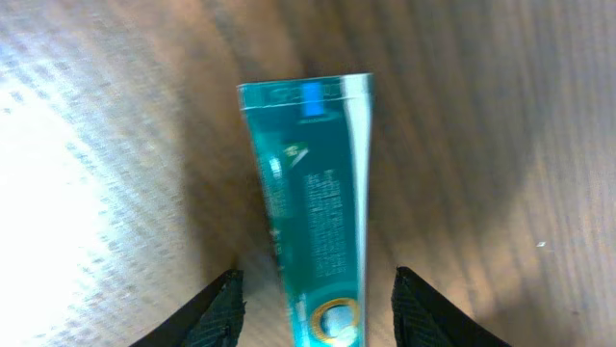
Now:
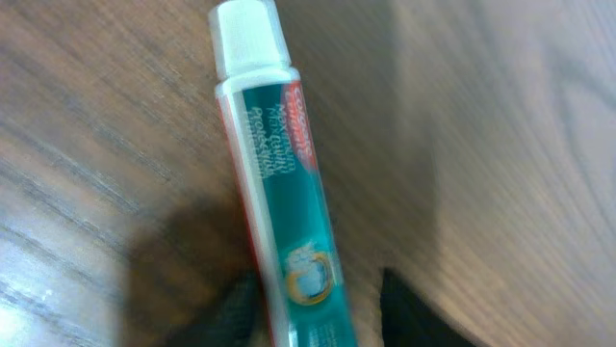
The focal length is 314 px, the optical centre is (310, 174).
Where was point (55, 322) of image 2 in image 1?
out of view
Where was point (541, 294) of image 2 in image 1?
out of view
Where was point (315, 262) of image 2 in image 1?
moved
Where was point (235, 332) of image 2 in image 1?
on the gripper
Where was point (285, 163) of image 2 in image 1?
moved
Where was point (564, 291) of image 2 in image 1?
out of view
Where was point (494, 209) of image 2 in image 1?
out of view
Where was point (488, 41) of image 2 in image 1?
out of view
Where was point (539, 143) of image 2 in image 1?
out of view
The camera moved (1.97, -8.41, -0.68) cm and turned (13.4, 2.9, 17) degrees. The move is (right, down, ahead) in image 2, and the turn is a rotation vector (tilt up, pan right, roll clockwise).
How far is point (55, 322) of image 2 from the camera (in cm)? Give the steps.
In image 1: out of view, so can't triangulate
Depth by eye ≈ 7.8 cm
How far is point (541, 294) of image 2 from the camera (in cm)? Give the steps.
In image 1: out of view, so can't triangulate
Depth by eye ≈ 16.6 cm
